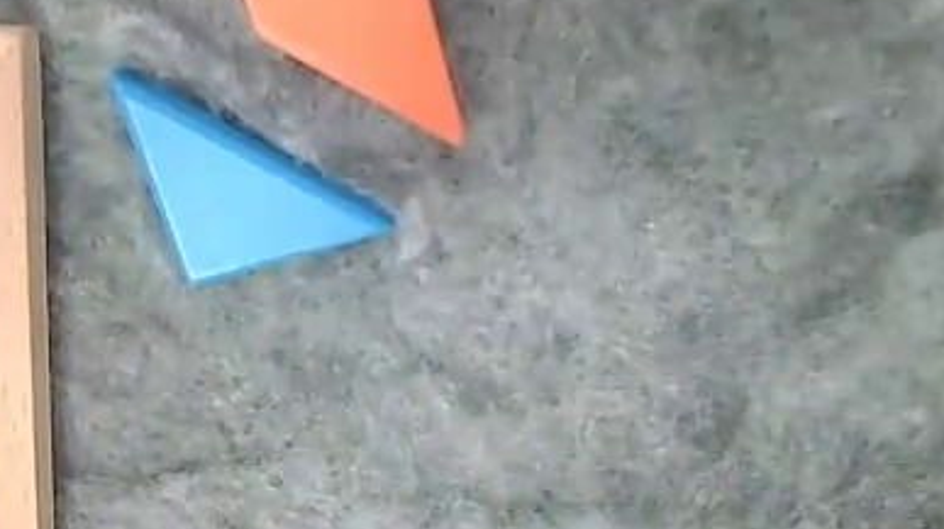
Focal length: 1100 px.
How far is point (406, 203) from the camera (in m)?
0.175
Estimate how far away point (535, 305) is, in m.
0.181
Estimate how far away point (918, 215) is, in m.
0.172
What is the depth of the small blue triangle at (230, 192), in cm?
17.1
